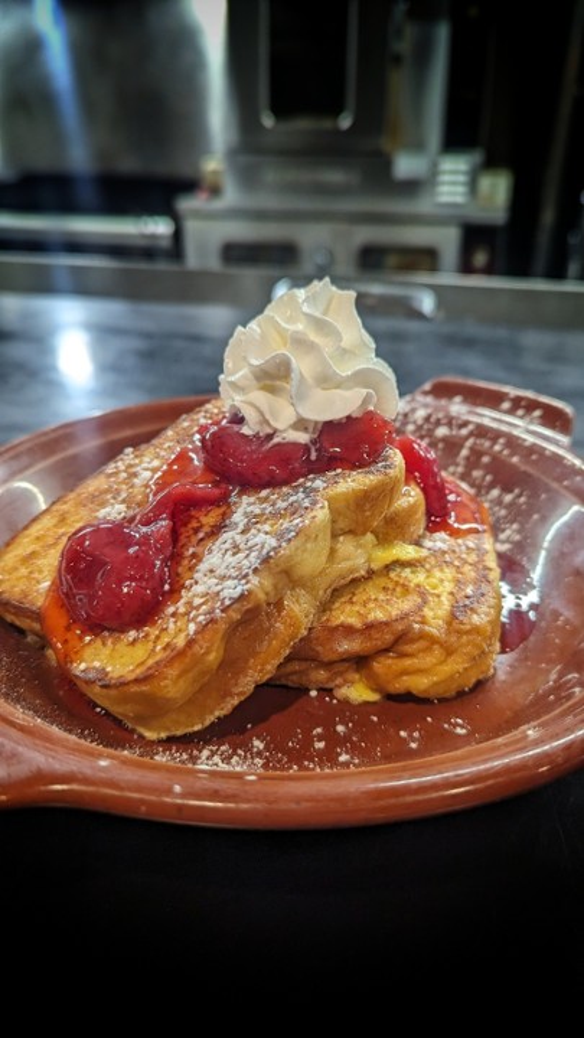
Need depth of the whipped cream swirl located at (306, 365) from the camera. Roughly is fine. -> 34 centimetres
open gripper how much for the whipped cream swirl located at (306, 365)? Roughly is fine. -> 5 centimetres
